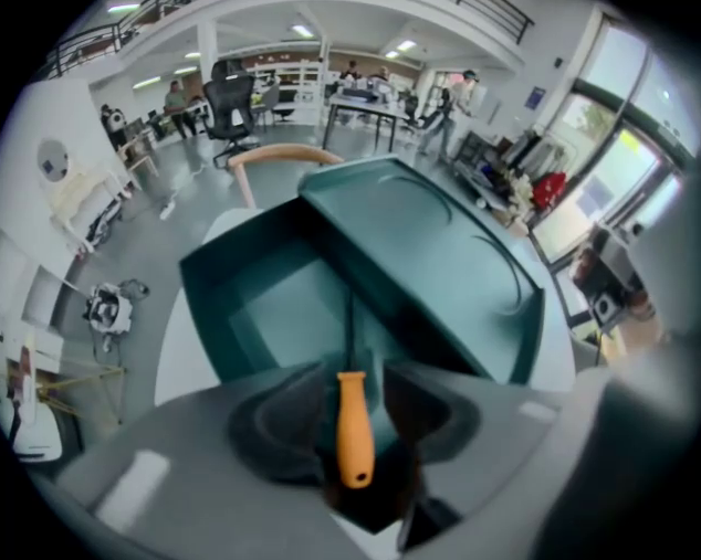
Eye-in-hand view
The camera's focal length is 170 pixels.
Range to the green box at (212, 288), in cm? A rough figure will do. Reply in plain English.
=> The green box at (212, 288) lies at roughly 15 cm from the camera.
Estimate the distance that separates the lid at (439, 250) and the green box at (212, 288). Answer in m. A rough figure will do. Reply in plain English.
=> From the lid at (439, 250) to the green box at (212, 288) it is 0.22 m.
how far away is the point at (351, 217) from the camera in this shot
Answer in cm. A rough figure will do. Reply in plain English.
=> The point at (351, 217) is at a depth of 13 cm.
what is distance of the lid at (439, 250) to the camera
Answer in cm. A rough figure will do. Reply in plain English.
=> The z-distance from the camera to the lid at (439, 250) is 12 cm.
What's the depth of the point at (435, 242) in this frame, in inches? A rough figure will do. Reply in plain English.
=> Seen from the camera, the point at (435, 242) lies at a depth of 5 in.
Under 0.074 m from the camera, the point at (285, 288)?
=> no
